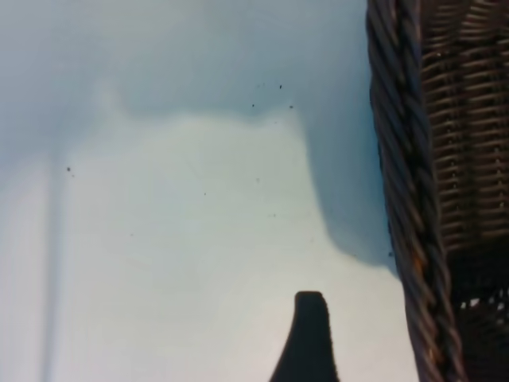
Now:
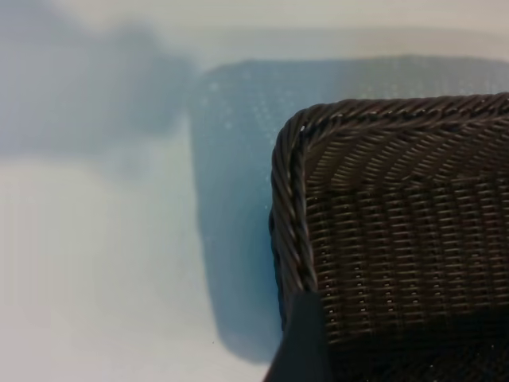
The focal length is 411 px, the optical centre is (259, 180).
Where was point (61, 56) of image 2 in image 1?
out of view
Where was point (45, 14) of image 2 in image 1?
out of view
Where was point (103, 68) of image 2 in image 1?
out of view
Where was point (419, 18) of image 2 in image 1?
out of view
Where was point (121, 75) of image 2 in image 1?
out of view
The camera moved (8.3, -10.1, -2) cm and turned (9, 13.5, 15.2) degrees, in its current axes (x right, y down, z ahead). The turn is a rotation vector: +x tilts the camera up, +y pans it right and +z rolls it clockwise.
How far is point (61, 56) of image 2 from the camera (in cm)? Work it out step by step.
Same point in image 1: out of view, so can't triangulate
Estimated depth ≈ 15.6 cm
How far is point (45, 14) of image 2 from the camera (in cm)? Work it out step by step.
Same point in image 1: out of view, so can't triangulate
Estimated depth ≈ 15.6 cm
